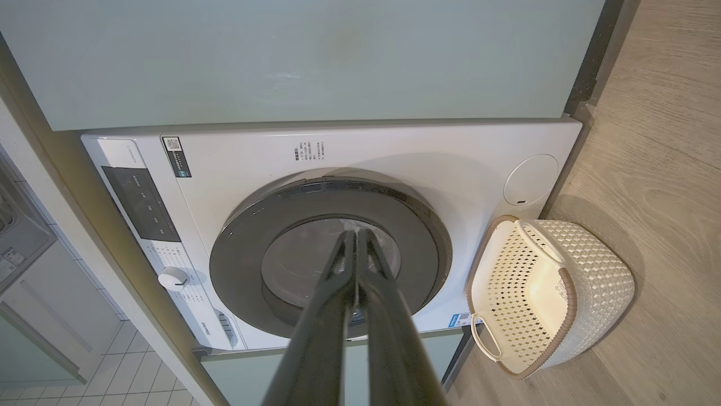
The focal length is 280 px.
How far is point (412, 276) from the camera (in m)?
0.569
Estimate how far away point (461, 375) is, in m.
1.055
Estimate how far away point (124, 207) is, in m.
0.460
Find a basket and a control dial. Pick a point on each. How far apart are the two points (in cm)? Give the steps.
Basket: pixel (549, 288), depth ≈ 57.3 cm
Control dial: pixel (173, 279), depth ≈ 56.4 cm
Difference across the image ≈ 79.1 cm
Depth difference = 57.3 - 56.4 = 0.9 cm
Straight-line distance = √(difference across the image² + depth difference²) = √(79.1² + 0.9²) = 79.1 cm
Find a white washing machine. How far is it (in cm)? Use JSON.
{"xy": [239, 196], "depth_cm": 44.3}
